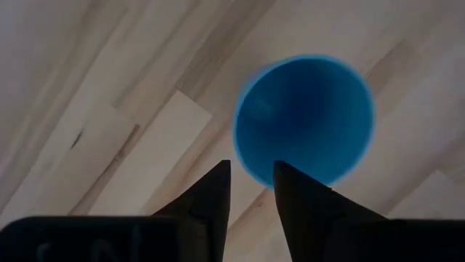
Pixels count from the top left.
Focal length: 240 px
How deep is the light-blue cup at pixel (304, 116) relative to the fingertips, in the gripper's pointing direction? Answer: Around 93 millimeters to go.
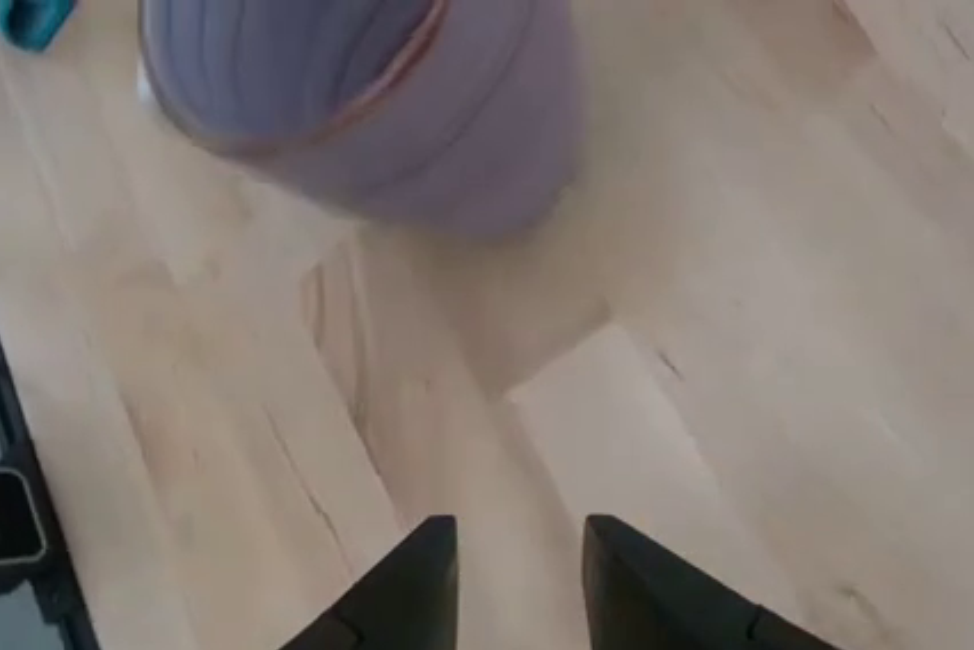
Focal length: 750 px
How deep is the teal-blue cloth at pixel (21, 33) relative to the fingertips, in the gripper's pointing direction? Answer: Around 287 millimeters to go.
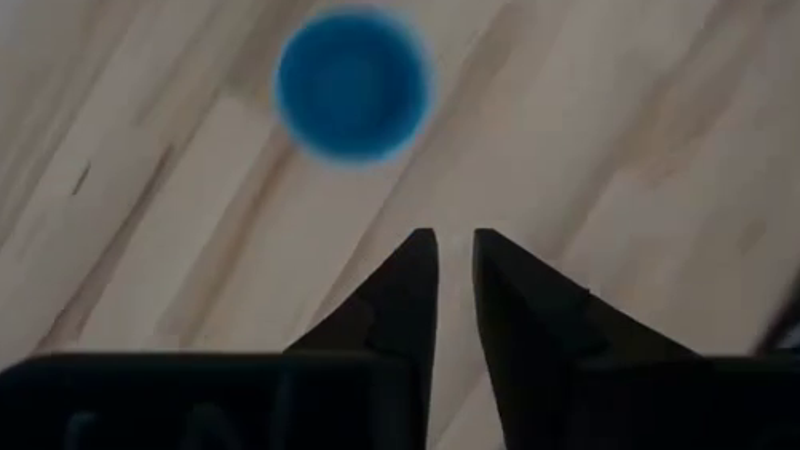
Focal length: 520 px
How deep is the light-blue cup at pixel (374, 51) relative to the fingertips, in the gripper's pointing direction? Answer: Around 196 millimeters to go.
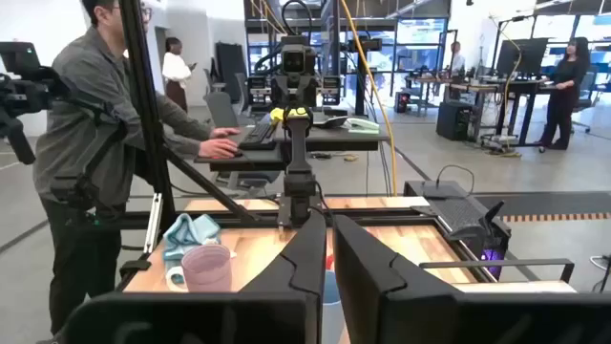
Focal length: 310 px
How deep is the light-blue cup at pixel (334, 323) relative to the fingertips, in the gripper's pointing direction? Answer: Around 261 millimeters to go.
